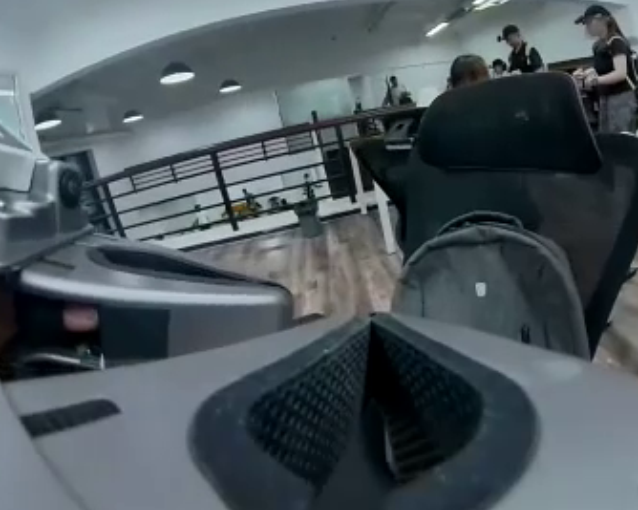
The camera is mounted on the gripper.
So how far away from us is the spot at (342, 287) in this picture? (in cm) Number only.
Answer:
200.4
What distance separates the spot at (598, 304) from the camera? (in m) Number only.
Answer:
0.352
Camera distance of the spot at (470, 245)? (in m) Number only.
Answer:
0.439
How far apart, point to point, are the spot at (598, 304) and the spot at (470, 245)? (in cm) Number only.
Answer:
24.6
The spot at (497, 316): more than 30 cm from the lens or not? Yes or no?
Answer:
yes
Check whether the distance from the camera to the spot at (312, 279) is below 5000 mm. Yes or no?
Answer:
yes
